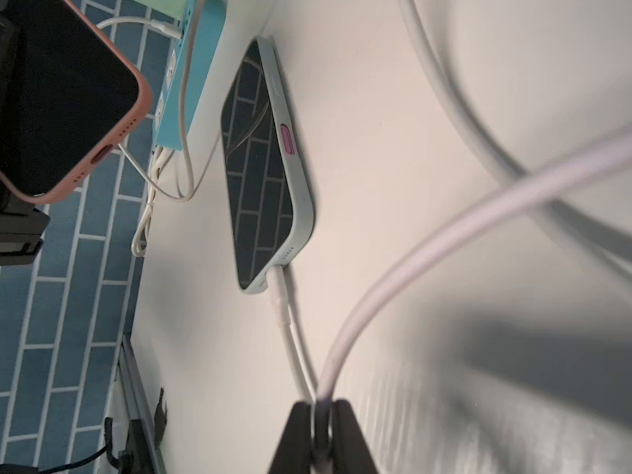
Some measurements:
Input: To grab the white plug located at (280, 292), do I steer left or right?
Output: Left, I think.
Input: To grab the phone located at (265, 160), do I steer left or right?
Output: Left, I think.
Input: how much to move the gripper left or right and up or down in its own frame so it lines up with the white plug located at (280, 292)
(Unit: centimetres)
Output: You'd move 1.6 cm to the left and 2.6 cm down.
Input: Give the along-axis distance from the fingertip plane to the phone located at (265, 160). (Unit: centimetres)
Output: Something like 12.7 cm.
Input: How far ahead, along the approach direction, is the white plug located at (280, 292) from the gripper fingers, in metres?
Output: Looks like 0.077 m.
